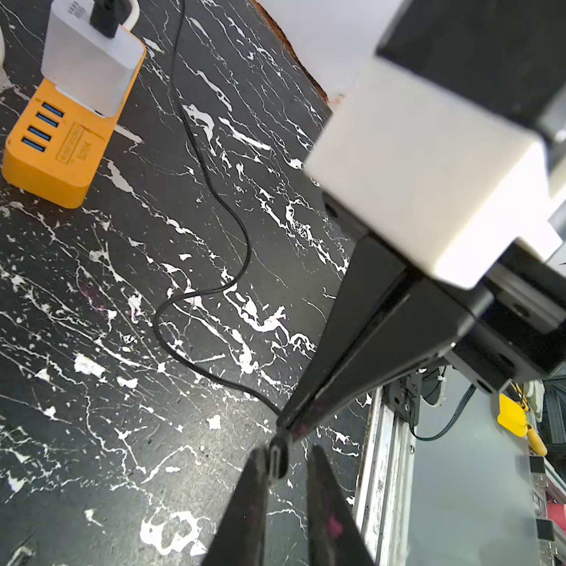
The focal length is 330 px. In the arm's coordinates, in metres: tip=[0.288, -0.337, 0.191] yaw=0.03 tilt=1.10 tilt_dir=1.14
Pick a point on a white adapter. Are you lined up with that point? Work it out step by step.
White adapter: at (88, 64)
Spot straight below the gripper: (110, 458)
Gap right in the picture: about -0.080 m
Gap up in the picture: about 0.220 m
Picture right, in the arm's axes = (cos(yaw), sin(yaw)) = (cos(0.03), sin(0.03)) = (1.000, 0.030)
Picture up, in the arm's axes = (-sin(yaw), cos(yaw)) = (-0.030, 1.000)
Move = gap right * picture right + gap up * picture up = -0.080 * (1.000, 0.030) + 0.220 * (-0.030, 1.000) = (-0.087, 0.218) m
Goal = tip + move = (0.288, -0.337) + (-0.087, 0.218) = (0.201, -0.119) m
Distance to move = sqrt((-0.087)^2 + 0.218^2) = 0.235 m
Lined up (within 0.02 m)? 0.235 >= 0.02, so no
